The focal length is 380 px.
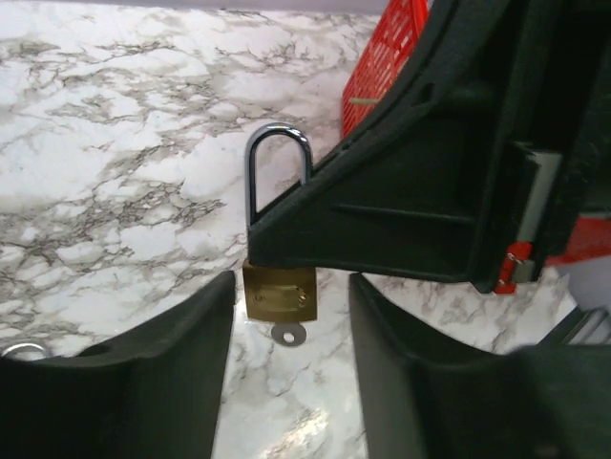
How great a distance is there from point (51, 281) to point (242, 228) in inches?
8.06

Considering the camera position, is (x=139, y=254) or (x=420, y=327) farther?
(x=139, y=254)

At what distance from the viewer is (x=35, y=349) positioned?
32.5 centimetres

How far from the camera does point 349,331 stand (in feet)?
1.545

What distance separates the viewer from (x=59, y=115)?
422 millimetres

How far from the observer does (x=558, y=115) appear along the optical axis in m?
0.106

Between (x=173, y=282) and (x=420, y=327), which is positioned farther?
(x=173, y=282)

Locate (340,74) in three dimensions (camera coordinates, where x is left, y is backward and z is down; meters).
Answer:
(-0.058, -0.669, -0.287)

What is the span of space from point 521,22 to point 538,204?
0.167 feet

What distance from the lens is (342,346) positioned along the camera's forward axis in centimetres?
45.8

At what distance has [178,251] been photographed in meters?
0.419

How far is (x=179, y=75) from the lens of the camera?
517 mm

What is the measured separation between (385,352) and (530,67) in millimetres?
89

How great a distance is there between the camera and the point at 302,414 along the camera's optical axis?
15.99 inches

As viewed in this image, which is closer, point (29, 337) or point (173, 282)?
point (29, 337)

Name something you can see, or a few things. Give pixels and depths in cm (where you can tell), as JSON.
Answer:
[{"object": "brass padlock", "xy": [278, 293], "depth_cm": 15.2}, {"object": "chrome shackle", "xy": [278, 153], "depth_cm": 53.6}, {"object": "silver key", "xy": [288, 335]}]

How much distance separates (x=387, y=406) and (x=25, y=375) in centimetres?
6.2

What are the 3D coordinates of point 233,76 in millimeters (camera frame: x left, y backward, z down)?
(112, -558, -237)
